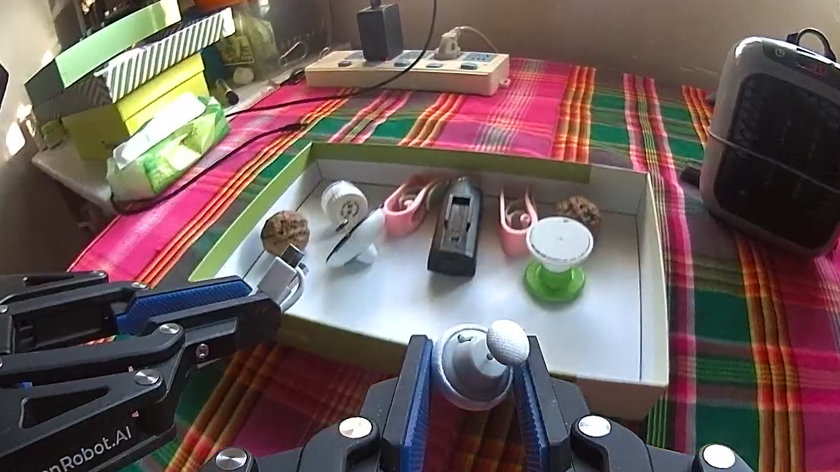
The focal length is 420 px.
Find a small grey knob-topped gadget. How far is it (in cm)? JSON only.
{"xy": [473, 362], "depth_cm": 10.8}
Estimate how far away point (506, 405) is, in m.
0.174
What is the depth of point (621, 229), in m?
0.249
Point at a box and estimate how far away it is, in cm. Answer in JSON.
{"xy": [186, 77], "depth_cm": 41.4}
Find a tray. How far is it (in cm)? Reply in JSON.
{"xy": [354, 313], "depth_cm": 21.5}
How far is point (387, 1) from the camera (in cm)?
57.3
